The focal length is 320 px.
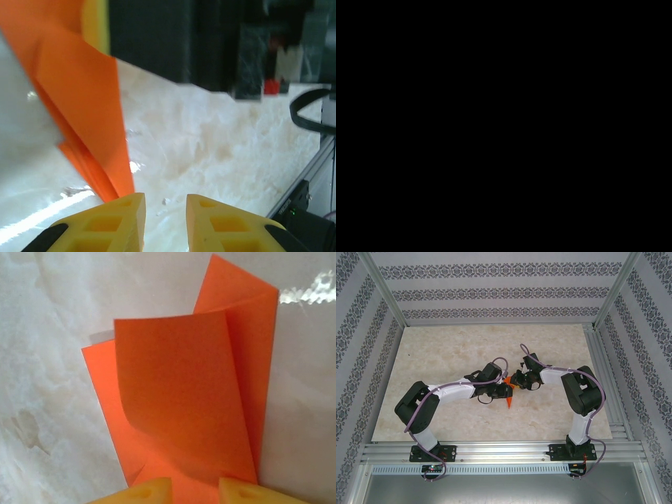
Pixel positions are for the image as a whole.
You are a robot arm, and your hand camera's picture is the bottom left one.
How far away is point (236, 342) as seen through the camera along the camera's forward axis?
0.07m

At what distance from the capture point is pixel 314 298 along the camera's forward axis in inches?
2.36

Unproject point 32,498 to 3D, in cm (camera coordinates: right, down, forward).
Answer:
(-9.7, 8.6, 23.4)

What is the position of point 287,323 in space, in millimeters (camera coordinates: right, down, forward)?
(26, -12, 65)

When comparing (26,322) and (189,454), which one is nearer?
(189,454)

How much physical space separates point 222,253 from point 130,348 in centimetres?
3.2

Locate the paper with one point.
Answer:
(178, 385)

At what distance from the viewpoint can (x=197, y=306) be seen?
8.0 centimetres

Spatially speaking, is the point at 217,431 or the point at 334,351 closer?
the point at 334,351

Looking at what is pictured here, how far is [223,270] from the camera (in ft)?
0.24

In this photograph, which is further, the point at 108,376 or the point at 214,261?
the point at 108,376

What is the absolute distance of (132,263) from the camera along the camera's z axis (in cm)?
9.2

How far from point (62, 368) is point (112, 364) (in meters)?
0.04

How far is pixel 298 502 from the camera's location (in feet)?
0.23

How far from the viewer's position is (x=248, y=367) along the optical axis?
7.4 cm

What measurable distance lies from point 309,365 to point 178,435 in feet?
0.13

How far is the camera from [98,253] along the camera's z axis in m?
0.10

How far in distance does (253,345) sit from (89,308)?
65 millimetres
